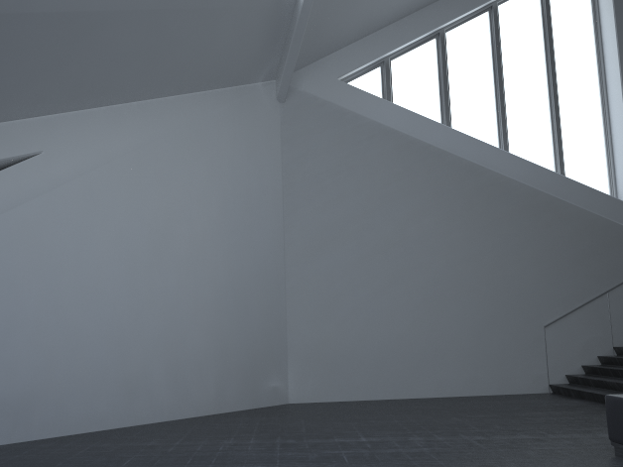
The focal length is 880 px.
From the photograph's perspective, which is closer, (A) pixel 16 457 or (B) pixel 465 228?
(A) pixel 16 457

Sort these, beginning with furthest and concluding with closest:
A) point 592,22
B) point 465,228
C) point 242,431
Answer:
1. point 592,22
2. point 465,228
3. point 242,431

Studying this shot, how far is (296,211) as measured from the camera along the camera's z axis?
1648 cm

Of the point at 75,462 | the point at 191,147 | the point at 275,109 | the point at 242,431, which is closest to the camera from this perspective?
the point at 75,462

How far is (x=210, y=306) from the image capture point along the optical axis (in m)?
14.2

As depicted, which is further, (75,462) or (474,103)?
(474,103)

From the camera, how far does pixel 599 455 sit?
8.81 meters

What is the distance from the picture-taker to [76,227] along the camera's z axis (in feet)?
38.3

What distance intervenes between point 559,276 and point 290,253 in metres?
5.60

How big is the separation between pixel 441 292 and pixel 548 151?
4.25m

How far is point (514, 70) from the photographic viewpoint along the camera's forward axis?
62.4 ft

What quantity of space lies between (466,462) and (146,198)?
21.4 ft

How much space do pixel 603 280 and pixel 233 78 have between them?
8.68 m

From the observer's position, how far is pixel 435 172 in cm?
1746

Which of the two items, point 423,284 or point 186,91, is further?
point 423,284

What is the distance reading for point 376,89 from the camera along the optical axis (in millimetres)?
17962

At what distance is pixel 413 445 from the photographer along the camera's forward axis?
32.0 ft

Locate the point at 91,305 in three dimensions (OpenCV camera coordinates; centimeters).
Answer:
(-297, 98, 1181)

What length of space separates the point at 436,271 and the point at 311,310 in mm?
2629

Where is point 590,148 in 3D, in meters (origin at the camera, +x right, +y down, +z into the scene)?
(6.00, -1.86, 19.36)

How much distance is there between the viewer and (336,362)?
16.4 metres

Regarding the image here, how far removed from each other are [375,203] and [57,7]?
822 cm

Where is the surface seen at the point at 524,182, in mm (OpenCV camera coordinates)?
(4274, -1033, 18050)
